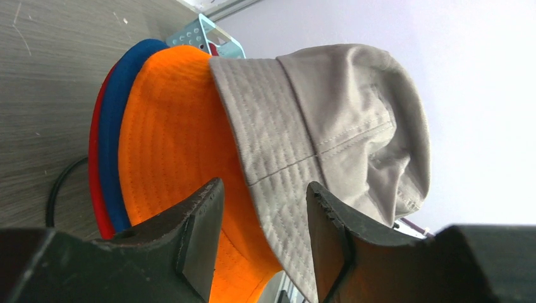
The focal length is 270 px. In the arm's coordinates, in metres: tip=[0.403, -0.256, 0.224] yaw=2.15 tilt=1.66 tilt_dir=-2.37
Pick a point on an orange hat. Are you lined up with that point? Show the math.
Orange hat: pixel (177, 146)
Where the gripper would land, going straight down: (20, 270)
Gap right in the picture: about -0.024 m (as if seen from straight overhead; perspective puts the point's pixel right of the landing spot)
Gap up in the picture: about 0.038 m
Picture right, in the arm's axes = (cos(yaw), sin(yaw)) = (cos(2.15), sin(2.15)) = (-0.547, 0.837)
Picture up, in the arm's axes = (-sin(yaw), cos(yaw)) = (-0.837, -0.547)
Move = gap right * picture right + gap up * picture up = -0.024 * (-0.547, 0.837) + 0.038 * (-0.837, -0.547) = (-0.019, -0.041) m
Target = tip + move = (0.403, -0.256) + (-0.019, -0.041) = (0.384, -0.297) m
Length of the move = sqrt((-0.019)^2 + (-0.041)^2) = 0.045 m
Lined up (within 0.02 m)? 0.045 >= 0.02, so no
